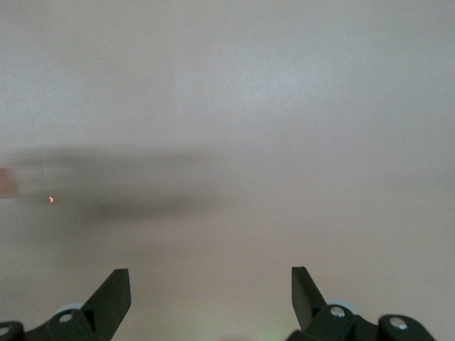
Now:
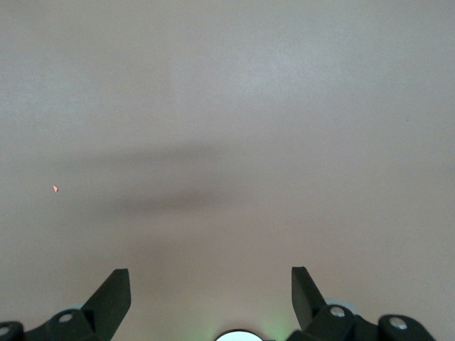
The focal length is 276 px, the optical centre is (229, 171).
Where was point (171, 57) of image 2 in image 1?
[174, 71]
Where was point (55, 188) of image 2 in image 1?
[51, 199]
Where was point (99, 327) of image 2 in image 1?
on the gripper
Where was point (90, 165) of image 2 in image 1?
[88, 176]
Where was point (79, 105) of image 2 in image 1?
[79, 116]
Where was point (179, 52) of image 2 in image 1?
[182, 66]
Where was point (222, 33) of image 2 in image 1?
[225, 49]
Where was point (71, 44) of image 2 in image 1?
[73, 55]
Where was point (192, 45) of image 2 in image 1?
[195, 60]
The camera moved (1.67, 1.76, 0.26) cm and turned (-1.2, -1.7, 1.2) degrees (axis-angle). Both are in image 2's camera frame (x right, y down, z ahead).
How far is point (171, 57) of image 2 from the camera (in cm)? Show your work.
Match in image 1: (174, 71)
Lens distortion: small
Without the rotation = (174, 71) rotated by (1.2, 1.7, -1.2) degrees = (180, 66)
Parallax in x = 180 - 171 = 9 px, too small to triangulate
Depth ~ 53.5 cm
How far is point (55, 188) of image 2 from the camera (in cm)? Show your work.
Match in image 1: (51, 199)
Lens distortion: small
Without the rotation = (51, 199) rotated by (1.2, 1.7, -1.2) degrees = (63, 196)
Parallax in x = 63 - 55 = 8 px, too small to triangulate
Depth ~ 60.1 cm
